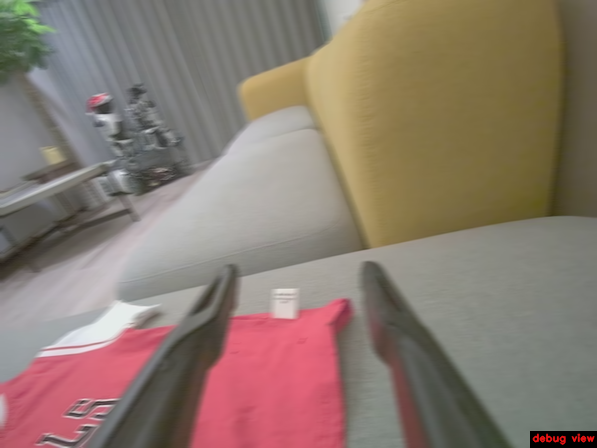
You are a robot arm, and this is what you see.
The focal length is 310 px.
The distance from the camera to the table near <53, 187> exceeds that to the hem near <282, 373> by 5.3 feet.
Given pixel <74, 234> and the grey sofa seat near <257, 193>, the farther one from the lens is pixel <74, 234>.
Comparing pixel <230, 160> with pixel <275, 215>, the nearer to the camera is pixel <275, 215>.
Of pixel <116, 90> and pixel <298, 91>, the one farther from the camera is pixel <116, 90>.
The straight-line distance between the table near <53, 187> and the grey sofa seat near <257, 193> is 5.8 feet.
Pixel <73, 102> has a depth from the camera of 11.3 feet.
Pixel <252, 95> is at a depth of 9.0 feet.
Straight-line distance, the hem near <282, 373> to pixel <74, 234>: 9.6 feet.
